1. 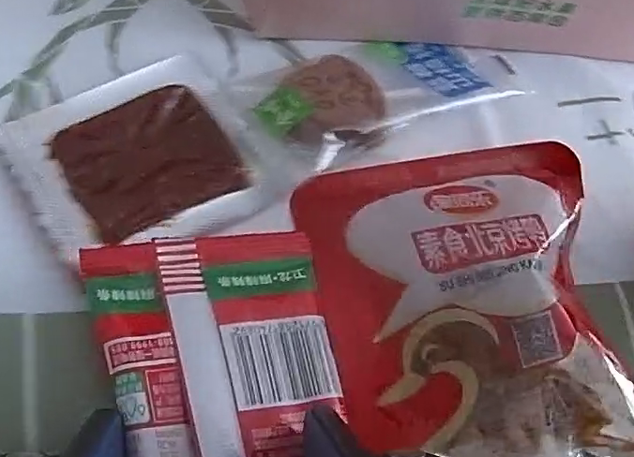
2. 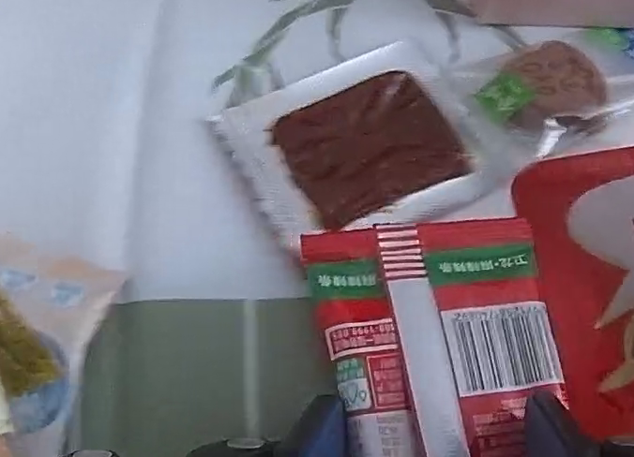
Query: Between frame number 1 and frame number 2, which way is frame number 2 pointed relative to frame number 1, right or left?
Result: left
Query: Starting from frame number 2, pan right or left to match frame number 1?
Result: right
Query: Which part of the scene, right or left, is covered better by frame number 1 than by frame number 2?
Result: right
